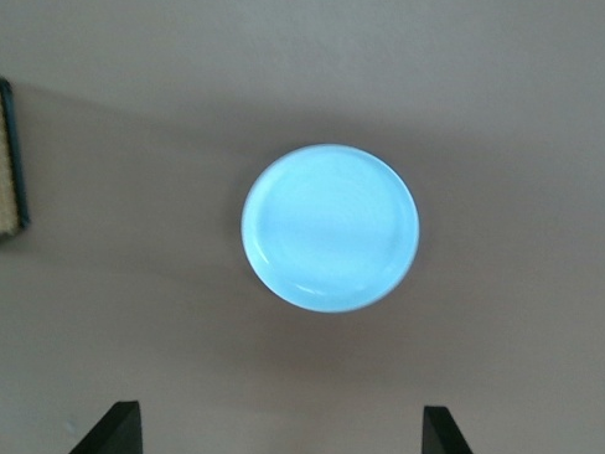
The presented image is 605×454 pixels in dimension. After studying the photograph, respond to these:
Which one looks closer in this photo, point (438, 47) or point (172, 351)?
point (438, 47)

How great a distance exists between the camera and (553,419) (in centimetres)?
58.6

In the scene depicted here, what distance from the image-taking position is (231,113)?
49.2 cm

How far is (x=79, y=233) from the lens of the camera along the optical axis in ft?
1.781

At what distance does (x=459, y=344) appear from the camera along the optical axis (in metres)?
0.559

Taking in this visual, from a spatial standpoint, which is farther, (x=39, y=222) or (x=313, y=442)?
(x=313, y=442)

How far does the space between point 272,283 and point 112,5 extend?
0.316 meters

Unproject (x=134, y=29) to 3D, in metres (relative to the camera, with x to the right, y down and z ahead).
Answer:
(-0.162, -0.191, 0.471)

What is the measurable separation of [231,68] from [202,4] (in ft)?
0.205

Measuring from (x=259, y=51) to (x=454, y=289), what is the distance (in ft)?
1.080

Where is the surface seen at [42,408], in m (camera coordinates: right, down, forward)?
(-0.338, 0.237, 0.624)

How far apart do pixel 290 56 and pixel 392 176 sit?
15.5 cm

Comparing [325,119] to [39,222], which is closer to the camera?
[325,119]

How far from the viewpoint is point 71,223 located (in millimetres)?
540

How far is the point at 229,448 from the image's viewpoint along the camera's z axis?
628 mm

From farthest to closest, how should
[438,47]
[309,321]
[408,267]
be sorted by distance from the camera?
[309,321] → [408,267] → [438,47]

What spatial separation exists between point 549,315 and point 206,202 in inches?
16.18

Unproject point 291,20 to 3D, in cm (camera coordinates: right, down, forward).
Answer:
(-1.0, -19.6, 46.1)

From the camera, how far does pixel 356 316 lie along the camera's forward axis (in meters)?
0.557

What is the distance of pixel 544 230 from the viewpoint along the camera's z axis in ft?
1.671

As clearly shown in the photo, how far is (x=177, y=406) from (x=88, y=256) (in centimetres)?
22.2

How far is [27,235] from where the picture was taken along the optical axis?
1.794 ft

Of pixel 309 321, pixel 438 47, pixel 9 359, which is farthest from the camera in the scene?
pixel 9 359
